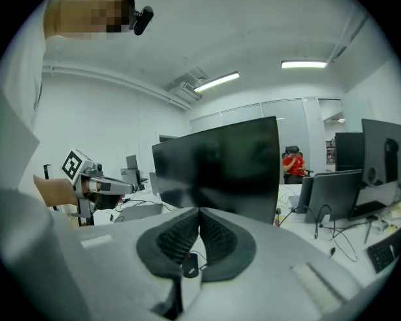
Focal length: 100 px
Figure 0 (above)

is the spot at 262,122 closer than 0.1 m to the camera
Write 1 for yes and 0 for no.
0
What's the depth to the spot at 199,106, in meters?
3.30
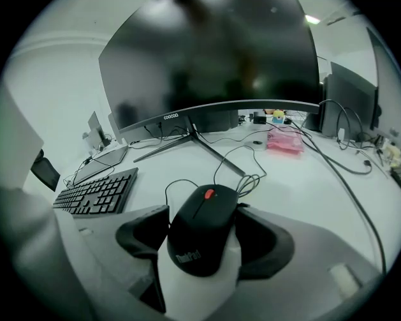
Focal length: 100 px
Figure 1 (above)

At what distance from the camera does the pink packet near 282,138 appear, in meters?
0.20
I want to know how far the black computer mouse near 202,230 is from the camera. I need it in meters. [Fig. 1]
0.08
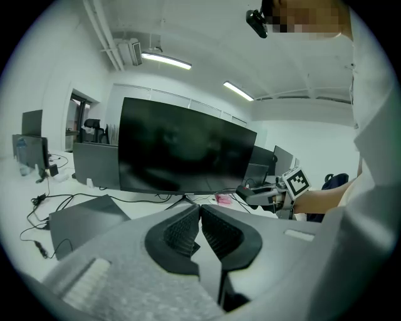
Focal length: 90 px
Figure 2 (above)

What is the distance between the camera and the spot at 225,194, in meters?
0.63
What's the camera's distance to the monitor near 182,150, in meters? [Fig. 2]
0.36
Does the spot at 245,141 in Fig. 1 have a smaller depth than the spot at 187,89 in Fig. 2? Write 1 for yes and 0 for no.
1
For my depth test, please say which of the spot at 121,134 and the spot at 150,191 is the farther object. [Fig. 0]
spot at 121,134
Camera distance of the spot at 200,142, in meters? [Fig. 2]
0.38
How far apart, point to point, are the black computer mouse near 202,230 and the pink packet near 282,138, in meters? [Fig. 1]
0.27
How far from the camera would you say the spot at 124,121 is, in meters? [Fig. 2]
0.27
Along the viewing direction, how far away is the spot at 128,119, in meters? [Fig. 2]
0.27
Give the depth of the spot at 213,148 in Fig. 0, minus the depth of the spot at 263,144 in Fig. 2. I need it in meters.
-3.03
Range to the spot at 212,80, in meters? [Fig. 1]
0.14
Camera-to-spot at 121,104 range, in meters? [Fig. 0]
1.71
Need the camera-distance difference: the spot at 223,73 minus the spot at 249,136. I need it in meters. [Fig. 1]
-0.18
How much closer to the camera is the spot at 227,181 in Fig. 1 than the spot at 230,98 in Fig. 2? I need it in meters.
3.14
